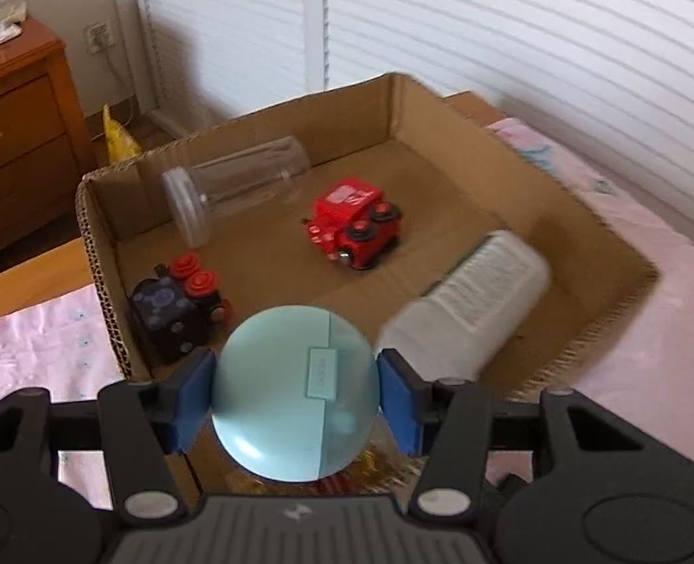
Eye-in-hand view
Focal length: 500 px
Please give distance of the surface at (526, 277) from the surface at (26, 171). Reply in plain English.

The distance is about 103.8cm.

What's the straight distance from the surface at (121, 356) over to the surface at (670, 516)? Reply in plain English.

It's about 20.3cm.

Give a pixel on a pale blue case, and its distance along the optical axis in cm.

(295, 393), 13.0cm

